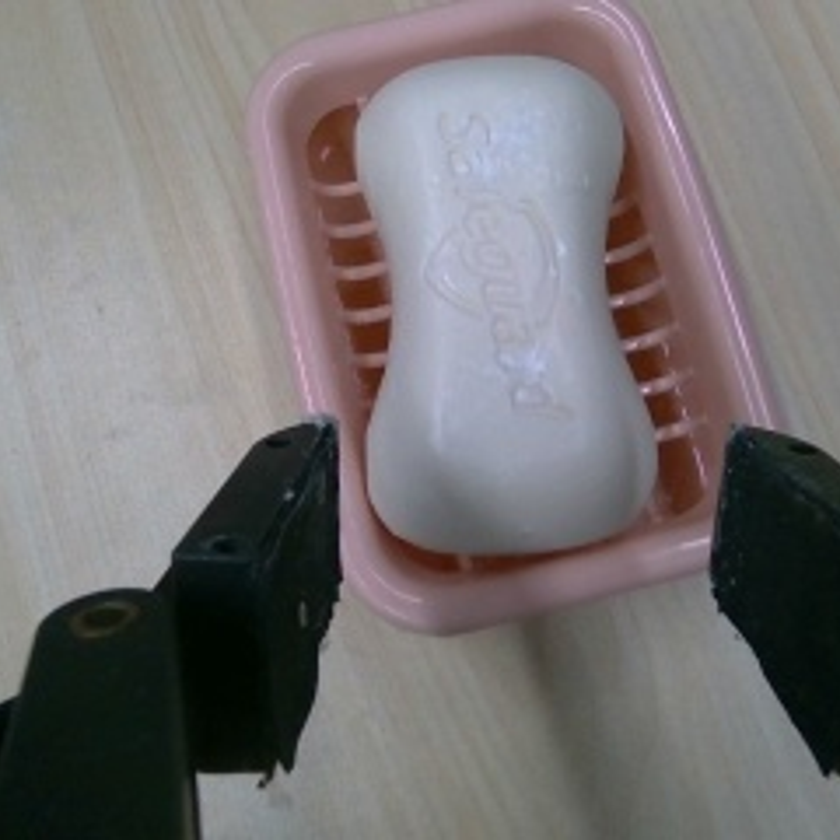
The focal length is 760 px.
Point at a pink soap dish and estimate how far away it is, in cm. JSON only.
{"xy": [435, 593], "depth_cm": 13.5}
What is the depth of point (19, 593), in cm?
16.9
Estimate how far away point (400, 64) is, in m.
0.158
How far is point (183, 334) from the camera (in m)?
0.179
